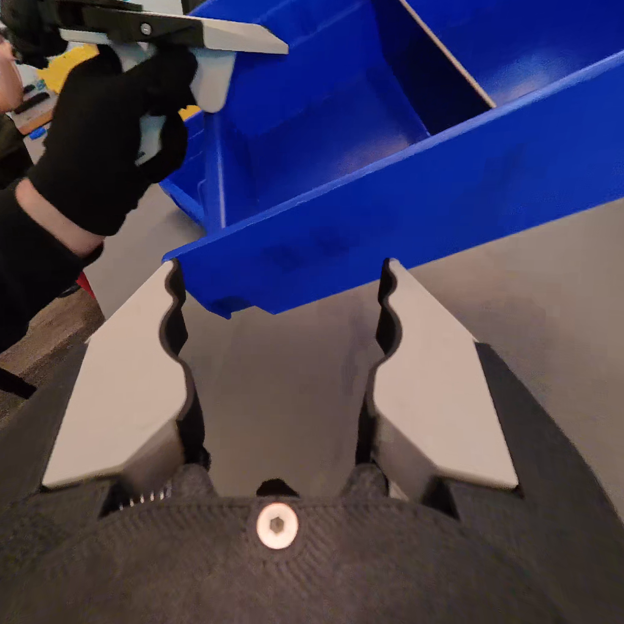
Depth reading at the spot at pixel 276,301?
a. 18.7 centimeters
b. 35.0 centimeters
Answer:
a.
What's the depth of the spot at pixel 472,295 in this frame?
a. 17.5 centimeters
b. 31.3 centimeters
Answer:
b.
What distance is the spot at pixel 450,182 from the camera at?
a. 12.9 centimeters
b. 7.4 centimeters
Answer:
a.
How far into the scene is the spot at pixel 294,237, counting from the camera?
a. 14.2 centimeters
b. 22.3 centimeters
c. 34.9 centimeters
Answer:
a.
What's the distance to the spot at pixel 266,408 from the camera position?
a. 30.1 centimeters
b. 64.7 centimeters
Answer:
a.
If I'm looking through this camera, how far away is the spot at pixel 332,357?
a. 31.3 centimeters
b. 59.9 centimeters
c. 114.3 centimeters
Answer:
a.
